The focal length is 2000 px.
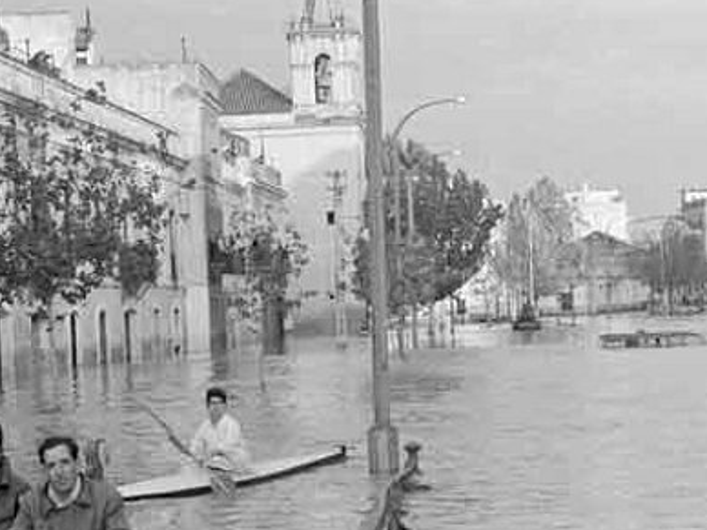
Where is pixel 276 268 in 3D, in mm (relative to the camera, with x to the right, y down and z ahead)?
(-2980, 140, 76958)

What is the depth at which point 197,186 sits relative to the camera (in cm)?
7837

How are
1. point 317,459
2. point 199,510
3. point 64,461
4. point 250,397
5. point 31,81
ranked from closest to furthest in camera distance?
1. point 64,461
2. point 199,510
3. point 317,459
4. point 250,397
5. point 31,81

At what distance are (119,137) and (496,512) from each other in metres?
46.3

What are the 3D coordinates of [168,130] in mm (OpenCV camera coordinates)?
(-6734, -4910, 72813)

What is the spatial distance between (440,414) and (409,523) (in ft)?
50.0

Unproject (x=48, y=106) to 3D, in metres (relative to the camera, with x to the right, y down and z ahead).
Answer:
(-8.35, -4.34, 54.64)

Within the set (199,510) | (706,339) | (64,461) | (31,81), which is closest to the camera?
(64,461)

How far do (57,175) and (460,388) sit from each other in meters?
10.5

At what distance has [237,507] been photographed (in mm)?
18940

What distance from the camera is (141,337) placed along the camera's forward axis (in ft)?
225

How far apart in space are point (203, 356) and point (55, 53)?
42.9 feet

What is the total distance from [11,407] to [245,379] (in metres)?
12.8

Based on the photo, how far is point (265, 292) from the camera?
7463 centimetres

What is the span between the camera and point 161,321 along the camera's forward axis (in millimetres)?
71914

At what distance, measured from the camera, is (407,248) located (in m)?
75.1

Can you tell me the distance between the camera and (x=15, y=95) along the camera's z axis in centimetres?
5173

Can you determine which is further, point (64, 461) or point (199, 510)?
point (199, 510)

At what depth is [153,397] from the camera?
140 ft

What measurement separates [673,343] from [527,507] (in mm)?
51859

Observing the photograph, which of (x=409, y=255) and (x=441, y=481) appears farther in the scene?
(x=409, y=255)

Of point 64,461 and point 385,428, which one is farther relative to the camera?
point 385,428

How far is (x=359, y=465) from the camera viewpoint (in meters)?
22.9
